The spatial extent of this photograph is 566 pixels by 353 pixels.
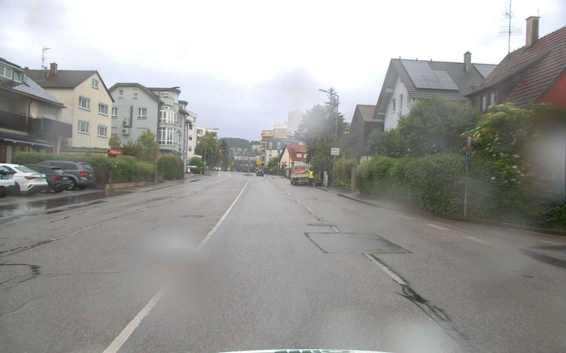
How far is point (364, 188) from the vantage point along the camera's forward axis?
31.0m

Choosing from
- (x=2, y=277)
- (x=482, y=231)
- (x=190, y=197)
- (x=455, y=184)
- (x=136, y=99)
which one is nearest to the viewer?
(x=2, y=277)

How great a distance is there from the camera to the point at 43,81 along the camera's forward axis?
55.4 meters

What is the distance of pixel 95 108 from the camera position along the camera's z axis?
58024mm

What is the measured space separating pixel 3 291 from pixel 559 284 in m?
7.50

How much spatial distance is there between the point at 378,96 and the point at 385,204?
24.6m

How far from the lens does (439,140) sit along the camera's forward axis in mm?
21698

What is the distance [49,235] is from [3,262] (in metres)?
3.34

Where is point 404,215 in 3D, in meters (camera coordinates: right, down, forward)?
(4.31, 1.46, 17.59)

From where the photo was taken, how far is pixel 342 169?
40976 mm

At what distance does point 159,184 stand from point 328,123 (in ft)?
110

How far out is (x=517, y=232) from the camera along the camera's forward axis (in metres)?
15.1

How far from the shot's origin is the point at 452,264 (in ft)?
26.7

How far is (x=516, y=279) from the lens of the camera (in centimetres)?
700

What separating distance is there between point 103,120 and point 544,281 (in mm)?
60264

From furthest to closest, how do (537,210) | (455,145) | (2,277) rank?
1. (455,145)
2. (537,210)
3. (2,277)

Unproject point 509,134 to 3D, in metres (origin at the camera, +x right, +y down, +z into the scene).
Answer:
(8.71, -1.46, 18.66)

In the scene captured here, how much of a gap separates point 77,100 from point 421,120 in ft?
146

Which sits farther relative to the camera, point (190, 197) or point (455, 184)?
point (190, 197)

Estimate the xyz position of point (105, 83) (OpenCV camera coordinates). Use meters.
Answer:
(-22.91, -10.78, 59.72)

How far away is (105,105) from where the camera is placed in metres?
60.4

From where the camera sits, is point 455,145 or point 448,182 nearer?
point 448,182

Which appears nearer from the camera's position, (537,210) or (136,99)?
(537,210)
